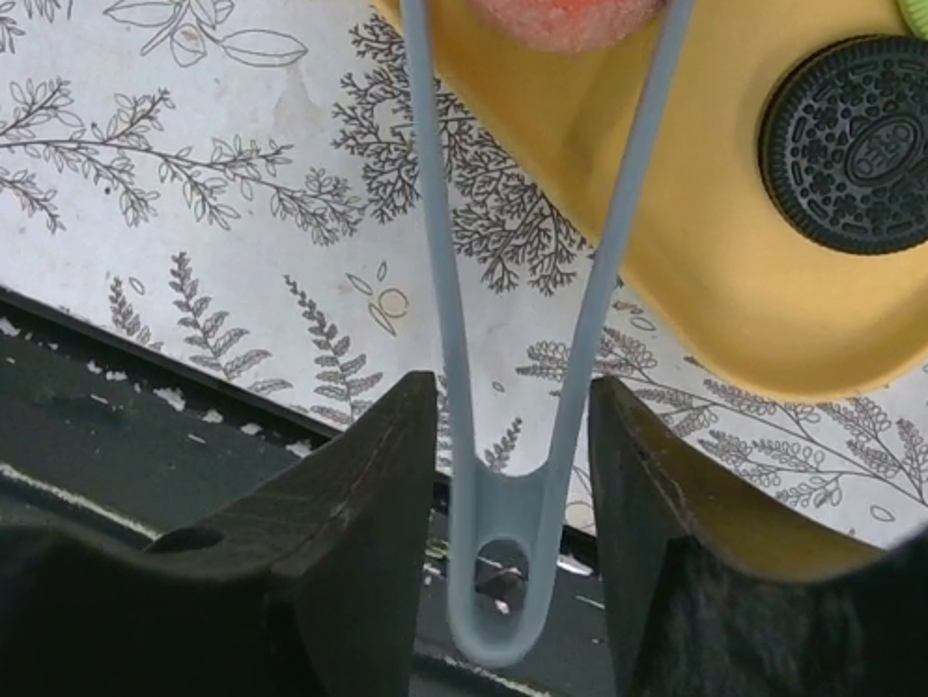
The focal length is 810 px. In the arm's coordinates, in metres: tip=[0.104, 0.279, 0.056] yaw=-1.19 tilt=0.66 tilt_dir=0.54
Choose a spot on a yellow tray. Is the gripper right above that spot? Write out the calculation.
Yellow tray: pixel (801, 318)
Where the gripper would land: (539, 322)
Offset right in the picture: about 0.062 m
Offset up in the picture: about 0.003 m
Picture right, in the arm's axes = (cos(yaw), sin(yaw)) = (cos(-1.19), sin(-1.19)) = (0.372, -0.928)
Picture up, in the arm's axes = (-sin(yaw), cos(yaw)) = (0.928, 0.372)
Move = offset right * picture right + offset up * picture up = 0.062 * (0.372, -0.928) + 0.003 * (0.928, 0.372) = (0.026, -0.056) m
New position = tip + move = (0.104, 0.279) + (0.026, -0.056) = (0.130, 0.223) m
Length of the move = sqrt(0.026^2 + (-0.056)^2) = 0.062 m
Lined up (within 0.02 m)? 0.062 >= 0.02, so no
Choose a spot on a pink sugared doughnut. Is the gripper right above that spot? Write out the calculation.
Pink sugared doughnut: pixel (570, 15)
Where the gripper would land: (539, 322)
Offset right in the picture: about 0.009 m
Offset up in the picture: about 0.069 m
Picture right, in the arm's axes = (cos(yaw), sin(yaw)) = (cos(-1.19), sin(-1.19)) = (0.372, -0.928)
Picture up, in the arm's axes = (-sin(yaw), cos(yaw)) = (0.928, 0.372)
Move = offset right * picture right + offset up * picture up = 0.009 * (0.372, -0.928) + 0.069 * (0.928, 0.372) = (0.067, 0.017) m
New position = tip + move = (0.104, 0.279) + (0.067, 0.017) = (0.171, 0.296) m
Length of the move = sqrt(0.067^2 + 0.017^2) = 0.069 m
Lined up (within 0.02 m)? 0.069 >= 0.02, so no
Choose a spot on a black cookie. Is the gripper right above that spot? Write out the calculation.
Black cookie: pixel (878, 122)
Where the gripper would land: (539, 322)
Offset right in the picture: about 0.071 m
Offset up in the picture: about 0.048 m
Picture right, in the arm's axes = (cos(yaw), sin(yaw)) = (cos(-1.19), sin(-1.19)) = (0.372, -0.928)
Picture up, in the arm's axes = (-sin(yaw), cos(yaw)) = (0.928, 0.372)
Move = offset right * picture right + offset up * picture up = 0.071 * (0.372, -0.928) + 0.048 * (0.928, 0.372) = (0.071, -0.048) m
New position = tip + move = (0.104, 0.279) + (0.071, -0.048) = (0.175, 0.231) m
Length of the move = sqrt(0.071^2 + (-0.048)^2) = 0.086 m
Lined up (within 0.02 m)? 0.086 >= 0.02, so no
